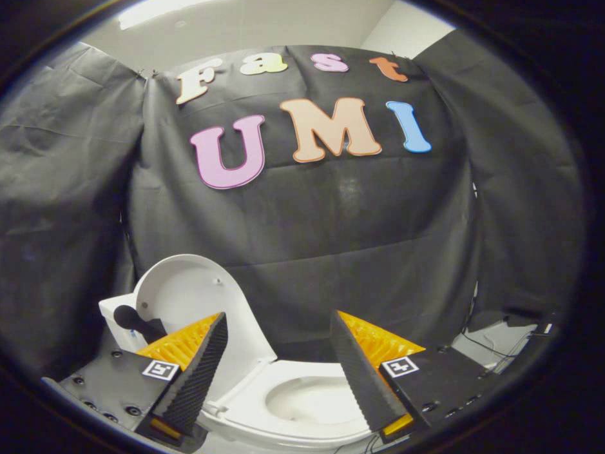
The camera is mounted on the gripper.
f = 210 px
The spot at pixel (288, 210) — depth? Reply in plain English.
Approximately 0.709 m.
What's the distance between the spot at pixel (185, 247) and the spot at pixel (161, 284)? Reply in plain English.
About 0.379 m.
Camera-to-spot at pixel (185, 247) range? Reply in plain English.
Somewhere near 0.673 m.
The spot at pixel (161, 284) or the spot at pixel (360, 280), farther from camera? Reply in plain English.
I'd go with the spot at pixel (360, 280).
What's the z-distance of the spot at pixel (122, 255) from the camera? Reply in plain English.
Roughly 0.544 m.
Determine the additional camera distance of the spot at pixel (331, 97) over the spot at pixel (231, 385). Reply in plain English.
My estimate is 0.374 m.
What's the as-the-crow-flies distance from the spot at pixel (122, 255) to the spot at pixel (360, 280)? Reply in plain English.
0.869 m or so.
